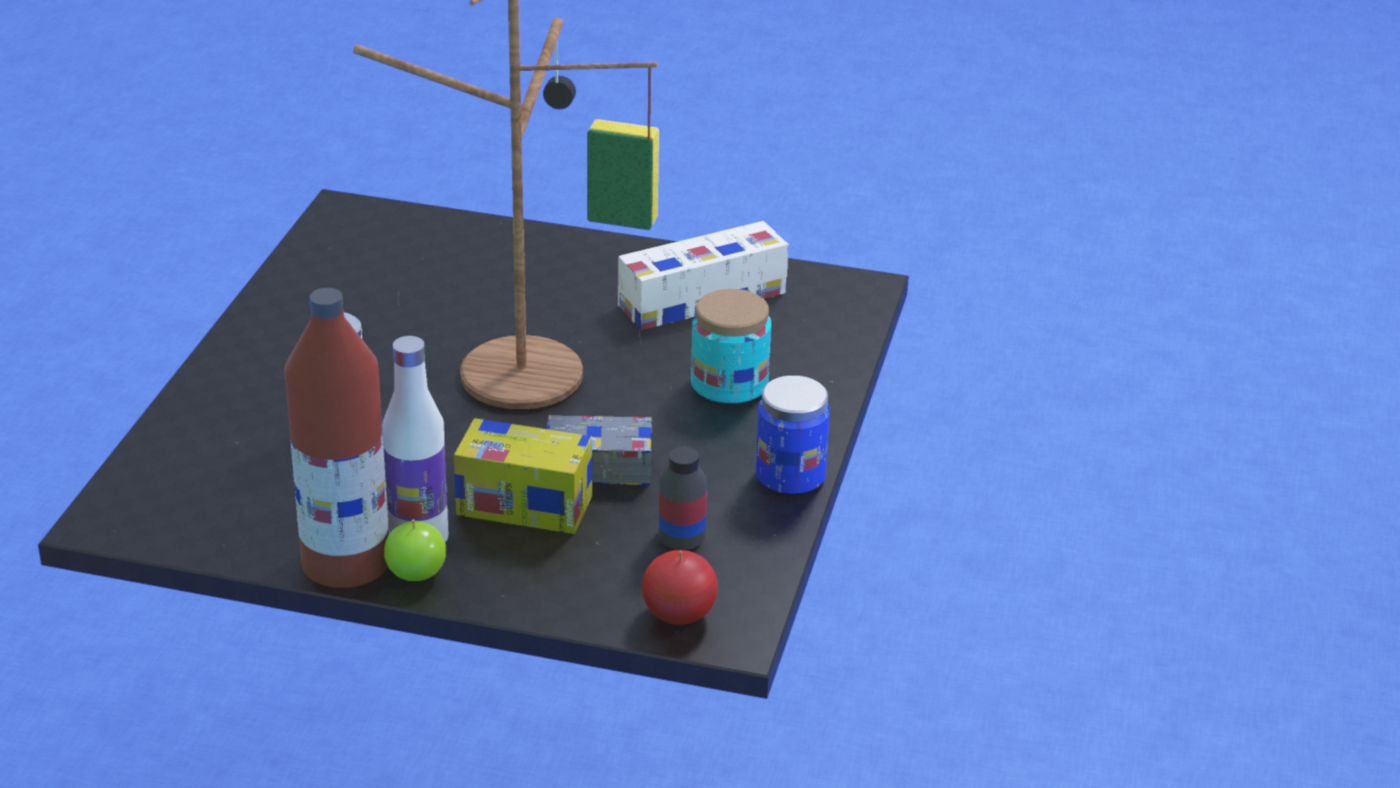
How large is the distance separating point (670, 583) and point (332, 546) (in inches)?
13.21

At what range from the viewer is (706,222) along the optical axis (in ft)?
15.06

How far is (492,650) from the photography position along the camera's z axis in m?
3.52

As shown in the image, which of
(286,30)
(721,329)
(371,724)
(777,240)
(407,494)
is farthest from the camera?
(286,30)

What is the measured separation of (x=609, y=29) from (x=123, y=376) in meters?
1.63

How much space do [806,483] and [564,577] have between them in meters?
0.29

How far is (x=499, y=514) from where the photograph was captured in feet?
8.00

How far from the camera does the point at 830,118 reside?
16.290 ft

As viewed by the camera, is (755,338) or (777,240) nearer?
(755,338)

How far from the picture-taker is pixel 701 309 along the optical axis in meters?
2.60

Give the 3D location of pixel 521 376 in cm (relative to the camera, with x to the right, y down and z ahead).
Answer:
(-19.9, -1.9, 264.4)

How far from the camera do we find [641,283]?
8.919 feet

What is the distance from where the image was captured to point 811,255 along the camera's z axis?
449.7 centimetres

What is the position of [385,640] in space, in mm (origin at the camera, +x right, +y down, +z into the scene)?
(-468, 367, 3534)

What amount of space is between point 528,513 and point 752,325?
34.0 centimetres

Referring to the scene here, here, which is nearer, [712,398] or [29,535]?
[712,398]

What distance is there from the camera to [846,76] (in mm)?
5130
